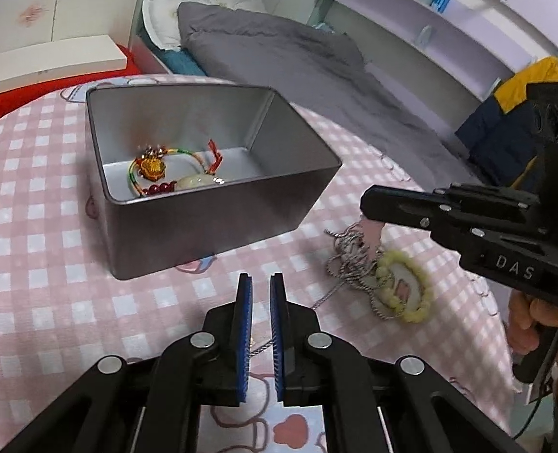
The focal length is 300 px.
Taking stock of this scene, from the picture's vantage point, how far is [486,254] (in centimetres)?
11.1

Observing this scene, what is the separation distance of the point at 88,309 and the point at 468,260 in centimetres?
19.0

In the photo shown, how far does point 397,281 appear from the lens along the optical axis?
0.240 metres

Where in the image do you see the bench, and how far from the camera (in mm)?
[17,248], 125 mm

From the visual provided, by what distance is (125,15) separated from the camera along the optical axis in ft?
3.061

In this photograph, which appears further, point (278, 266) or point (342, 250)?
point (342, 250)

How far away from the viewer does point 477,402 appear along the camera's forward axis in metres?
0.188

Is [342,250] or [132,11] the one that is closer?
[342,250]

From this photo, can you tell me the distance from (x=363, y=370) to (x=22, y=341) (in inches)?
6.08

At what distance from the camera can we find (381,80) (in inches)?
60.60

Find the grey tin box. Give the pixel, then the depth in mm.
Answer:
[143, 219], 118 mm

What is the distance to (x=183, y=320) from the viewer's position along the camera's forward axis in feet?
0.501

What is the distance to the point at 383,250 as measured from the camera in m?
0.257

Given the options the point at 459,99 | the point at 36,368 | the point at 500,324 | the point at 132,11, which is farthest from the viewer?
the point at 459,99

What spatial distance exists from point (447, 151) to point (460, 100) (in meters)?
0.438

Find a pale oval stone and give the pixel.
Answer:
(196, 181)

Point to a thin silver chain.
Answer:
(259, 346)

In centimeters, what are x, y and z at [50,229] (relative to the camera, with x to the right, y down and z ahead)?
(-13.7, 0.4, 14.3)

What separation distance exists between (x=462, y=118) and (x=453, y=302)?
4.643 ft

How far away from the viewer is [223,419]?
0.415ft

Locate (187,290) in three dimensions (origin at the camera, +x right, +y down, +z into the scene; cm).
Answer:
(-5.2, 3.7, 16.4)
